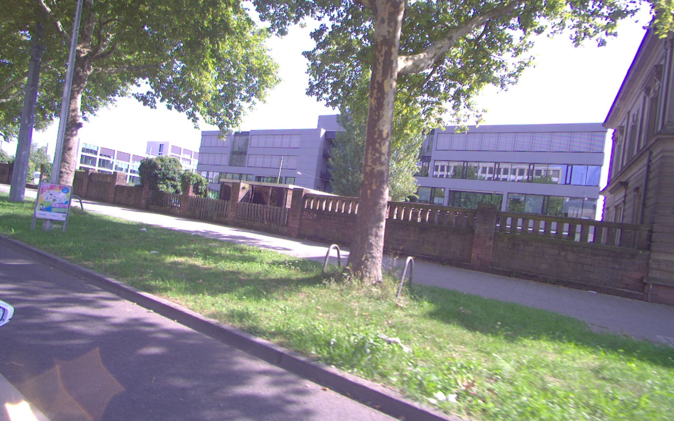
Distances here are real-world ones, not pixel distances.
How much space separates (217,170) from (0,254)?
6995 cm

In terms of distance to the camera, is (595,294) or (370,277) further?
(595,294)

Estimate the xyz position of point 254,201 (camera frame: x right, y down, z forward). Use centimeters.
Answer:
(-529, -109, 2176)

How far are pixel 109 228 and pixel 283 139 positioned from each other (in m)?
55.0

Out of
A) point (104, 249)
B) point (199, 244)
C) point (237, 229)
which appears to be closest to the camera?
point (104, 249)

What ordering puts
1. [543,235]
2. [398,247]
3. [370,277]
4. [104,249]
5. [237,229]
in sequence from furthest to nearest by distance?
[237,229] → [398,247] → [543,235] → [104,249] → [370,277]

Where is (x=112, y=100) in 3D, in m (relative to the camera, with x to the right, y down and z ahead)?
(-15.70, -7.96, 24.03)

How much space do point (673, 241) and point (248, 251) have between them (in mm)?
13321

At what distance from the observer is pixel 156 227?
14.4 m

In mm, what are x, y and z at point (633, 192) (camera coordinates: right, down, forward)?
(12148, -1076, 14249)

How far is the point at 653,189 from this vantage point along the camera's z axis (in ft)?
39.1

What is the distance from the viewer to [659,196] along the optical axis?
11.1 m

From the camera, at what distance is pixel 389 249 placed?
15.6 metres

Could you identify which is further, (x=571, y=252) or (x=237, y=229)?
(x=237, y=229)

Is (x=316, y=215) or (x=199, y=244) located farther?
(x=316, y=215)

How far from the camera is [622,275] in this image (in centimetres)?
1147

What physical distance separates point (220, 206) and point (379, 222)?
16.8 metres

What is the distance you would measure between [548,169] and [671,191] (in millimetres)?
38548

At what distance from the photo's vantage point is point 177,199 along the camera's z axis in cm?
2373

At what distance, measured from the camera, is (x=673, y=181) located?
1094 cm

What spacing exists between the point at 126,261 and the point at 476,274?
1114cm

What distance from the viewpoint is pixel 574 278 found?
39.7 ft

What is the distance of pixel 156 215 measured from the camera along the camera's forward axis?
21379 mm
